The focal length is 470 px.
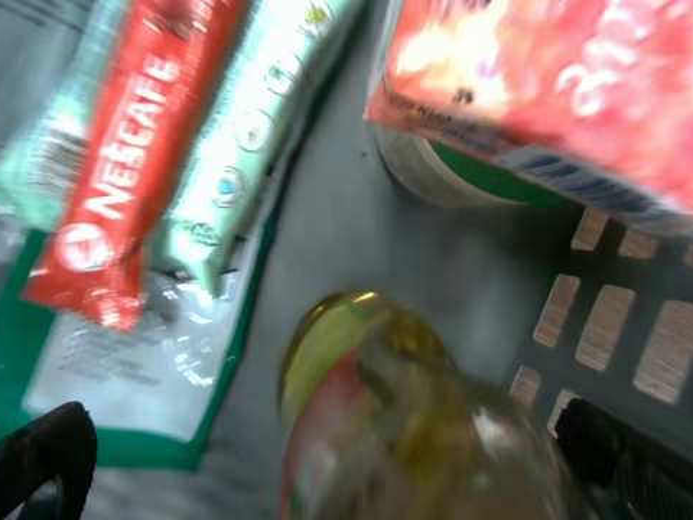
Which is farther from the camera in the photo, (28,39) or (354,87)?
(354,87)

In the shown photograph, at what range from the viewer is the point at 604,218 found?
163mm

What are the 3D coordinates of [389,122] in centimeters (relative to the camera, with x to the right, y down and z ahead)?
(0.8, -2.5, 8.7)

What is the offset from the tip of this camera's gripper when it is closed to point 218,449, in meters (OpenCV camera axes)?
(-0.047, 0.043, 0.091)

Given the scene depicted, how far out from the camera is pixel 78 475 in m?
0.09

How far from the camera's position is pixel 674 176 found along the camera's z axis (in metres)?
0.08

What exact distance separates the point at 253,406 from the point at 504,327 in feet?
0.34

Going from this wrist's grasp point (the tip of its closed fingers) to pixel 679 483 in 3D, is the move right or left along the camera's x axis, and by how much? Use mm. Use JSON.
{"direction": "right", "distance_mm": 52}

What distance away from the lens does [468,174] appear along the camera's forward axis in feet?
0.41

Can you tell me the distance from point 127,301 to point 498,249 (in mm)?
136

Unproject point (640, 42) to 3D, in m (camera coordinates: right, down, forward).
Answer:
(0.045, -0.033, 0.073)

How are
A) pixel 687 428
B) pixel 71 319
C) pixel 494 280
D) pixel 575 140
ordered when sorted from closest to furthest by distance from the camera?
1. pixel 575 140
2. pixel 687 428
3. pixel 71 319
4. pixel 494 280

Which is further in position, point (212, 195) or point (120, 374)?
point (120, 374)

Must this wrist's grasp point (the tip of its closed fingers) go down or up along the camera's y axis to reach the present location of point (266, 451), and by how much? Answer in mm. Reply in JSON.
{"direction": "down", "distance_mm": 44}

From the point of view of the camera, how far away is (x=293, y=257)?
18.0cm

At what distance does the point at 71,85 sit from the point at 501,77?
119mm

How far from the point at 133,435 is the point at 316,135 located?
13.1 centimetres

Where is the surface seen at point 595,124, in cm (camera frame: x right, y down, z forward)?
(3.9, -2.1, 7.4)

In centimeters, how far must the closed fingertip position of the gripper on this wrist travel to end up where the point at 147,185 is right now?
8.2

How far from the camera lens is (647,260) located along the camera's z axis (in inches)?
5.60

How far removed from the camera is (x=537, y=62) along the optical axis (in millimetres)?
72

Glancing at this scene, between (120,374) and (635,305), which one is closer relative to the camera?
(635,305)

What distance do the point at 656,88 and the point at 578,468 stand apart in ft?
0.22

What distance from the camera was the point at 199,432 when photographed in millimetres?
180

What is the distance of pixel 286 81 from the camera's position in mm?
141

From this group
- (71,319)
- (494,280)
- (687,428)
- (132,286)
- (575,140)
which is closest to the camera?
(575,140)

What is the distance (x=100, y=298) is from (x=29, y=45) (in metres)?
0.08
